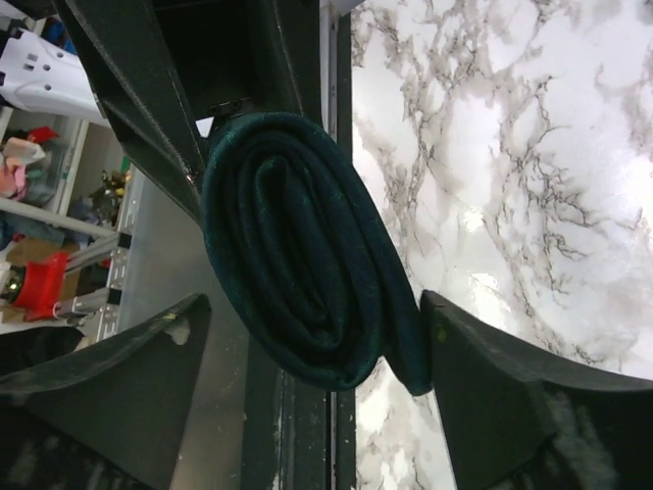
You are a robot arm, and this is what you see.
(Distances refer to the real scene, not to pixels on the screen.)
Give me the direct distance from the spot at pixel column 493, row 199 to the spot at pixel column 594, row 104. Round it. 11 centimetres
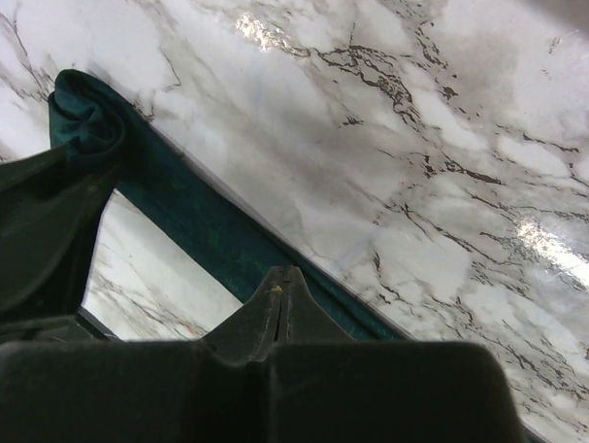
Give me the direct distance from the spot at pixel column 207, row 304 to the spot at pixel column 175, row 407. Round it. 23 centimetres
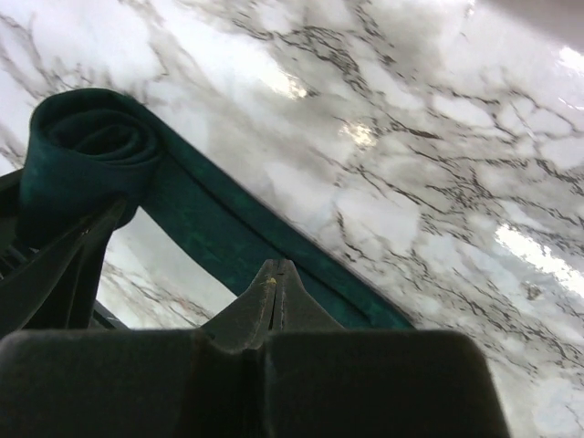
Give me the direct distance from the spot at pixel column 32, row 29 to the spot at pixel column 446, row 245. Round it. 27 centimetres
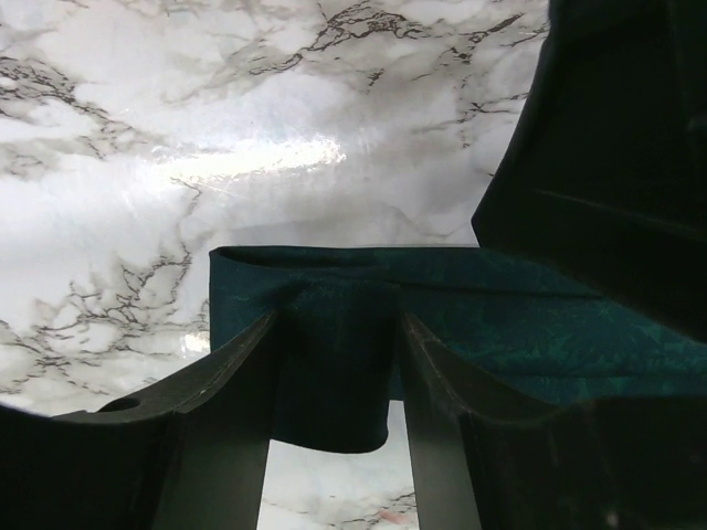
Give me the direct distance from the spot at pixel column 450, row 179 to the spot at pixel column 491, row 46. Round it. 5 centimetres
